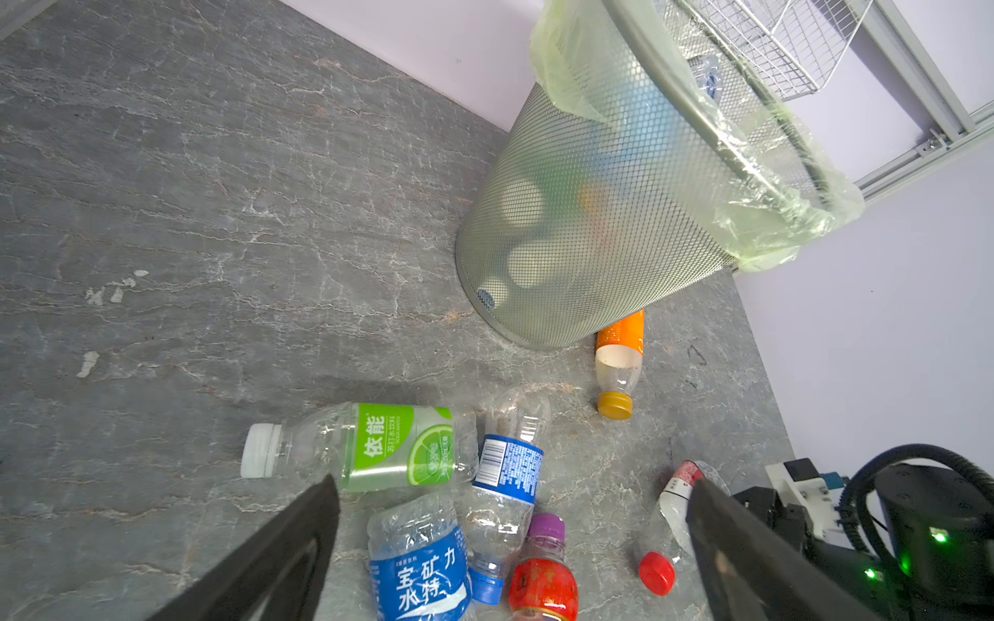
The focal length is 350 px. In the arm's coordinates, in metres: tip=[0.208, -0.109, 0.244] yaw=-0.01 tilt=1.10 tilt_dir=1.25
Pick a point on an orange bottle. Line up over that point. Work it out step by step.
Orange bottle: pixel (619, 339)
Where the gripper would land: (341, 525)
Error right in the picture ≈ 0.281 m
Error up in the picture ≈ 0.191 m
Picture right, in the arm's axes = (cos(yaw), sin(yaw)) = (cos(-0.01), sin(-0.01)) = (1.000, -0.010)
Picture up, in the arm's axes = (-sin(yaw), cos(yaw)) = (0.010, 1.000)
Move = error right × picture right + error up × picture up = 0.281 × (1.000, -0.010) + 0.191 × (0.010, 1.000) = (0.283, 0.188) m
Goal = tip + move = (0.208, -0.109) + (0.283, 0.188) = (0.491, 0.079) m
Distance to move = √(0.283² + 0.188²) = 0.340 m
Already lined up (within 0.02 m)? 0.340 ≥ 0.02, so no
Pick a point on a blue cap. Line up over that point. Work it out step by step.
Blue cap: pixel (488, 587)
Where the gripper would land: (341, 525)
Error right in the picture ≈ 0.110 m
Error up in the picture ≈ -0.040 m
Picture right, in the arm's axes = (cos(yaw), sin(yaw)) = (cos(-0.01), sin(-0.01)) = (1.000, -0.010)
Picture up, in the arm's axes = (-sin(yaw), cos(yaw)) = (0.010, 1.000)
Move = error right × picture right + error up × picture up = 0.110 × (1.000, -0.010) + (-0.040) × (0.010, 1.000) = (0.110, -0.041) m
Goal = tip + move = (0.208, -0.109) + (0.110, -0.041) = (0.318, -0.150) m
Distance to move = √(0.110² + (-0.041)²) = 0.117 m
Already lined up (within 0.02 m)? 0.117 ≥ 0.02, so no
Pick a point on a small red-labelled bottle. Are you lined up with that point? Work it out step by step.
Small red-labelled bottle: pixel (543, 596)
Where the gripper would land: (341, 525)
Error right in the picture ≈ 0.151 m
Error up in the picture ≈ -0.045 m
Picture right, in the arm's axes = (cos(yaw), sin(yaw)) = (cos(-0.01), sin(-0.01)) = (1.000, -0.010)
Picture up, in the arm's axes = (-sin(yaw), cos(yaw)) = (0.010, 1.000)
Move = error right × picture right + error up × picture up = 0.151 × (1.000, -0.010) + (-0.045) × (0.010, 1.000) = (0.151, -0.047) m
Goal = tip + move = (0.208, -0.109) + (0.151, -0.047) = (0.359, -0.156) m
Distance to move = √(0.151² + (-0.047)²) = 0.158 m
Lined up (within 0.02 m)? 0.158 ≥ 0.02, so no
